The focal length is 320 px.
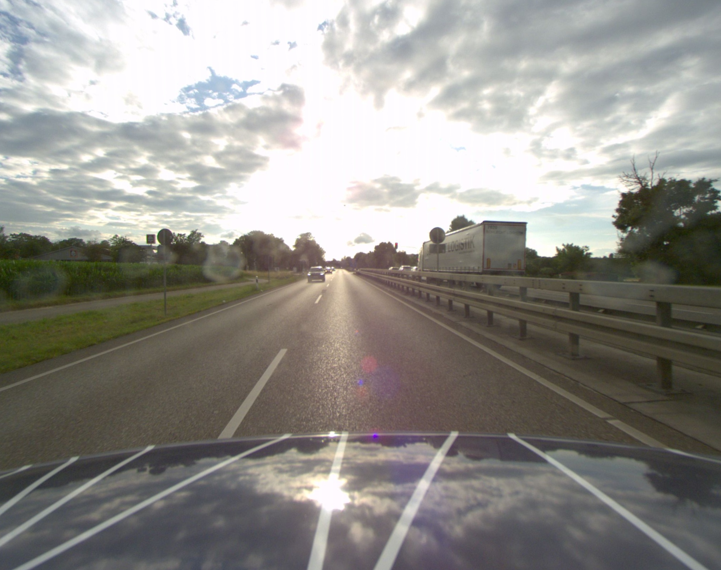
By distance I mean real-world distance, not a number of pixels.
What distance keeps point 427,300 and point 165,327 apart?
9.29 meters

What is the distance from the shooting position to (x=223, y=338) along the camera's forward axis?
7820 millimetres

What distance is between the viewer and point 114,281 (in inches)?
768

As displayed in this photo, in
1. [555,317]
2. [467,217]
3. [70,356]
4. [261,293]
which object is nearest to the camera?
[555,317]

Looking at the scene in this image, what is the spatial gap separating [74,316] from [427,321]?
13.0 metres

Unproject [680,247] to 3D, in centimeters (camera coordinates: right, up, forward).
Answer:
(1685, 202, 1795)

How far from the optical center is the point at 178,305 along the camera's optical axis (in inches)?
664

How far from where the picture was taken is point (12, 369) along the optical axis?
5601mm

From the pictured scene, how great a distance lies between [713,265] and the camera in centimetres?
1732

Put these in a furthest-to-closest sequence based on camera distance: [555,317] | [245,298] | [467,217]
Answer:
[467,217] → [245,298] → [555,317]

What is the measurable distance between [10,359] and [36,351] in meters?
0.59

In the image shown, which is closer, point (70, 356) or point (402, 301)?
point (70, 356)

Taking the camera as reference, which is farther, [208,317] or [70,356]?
[208,317]

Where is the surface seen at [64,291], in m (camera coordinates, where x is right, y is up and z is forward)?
(-15.51, -0.31, 16.18)

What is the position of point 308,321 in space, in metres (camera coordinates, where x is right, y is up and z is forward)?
(-1.65, -1.12, 10.04)

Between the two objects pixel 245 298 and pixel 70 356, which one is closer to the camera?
pixel 70 356

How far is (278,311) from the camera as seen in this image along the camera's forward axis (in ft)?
41.2

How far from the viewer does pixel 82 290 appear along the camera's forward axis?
1726 cm

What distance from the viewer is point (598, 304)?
14.4ft

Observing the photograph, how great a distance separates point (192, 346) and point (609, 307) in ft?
24.8

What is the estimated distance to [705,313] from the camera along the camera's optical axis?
320 cm

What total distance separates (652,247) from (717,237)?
2.58 meters

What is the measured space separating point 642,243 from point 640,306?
21125 mm
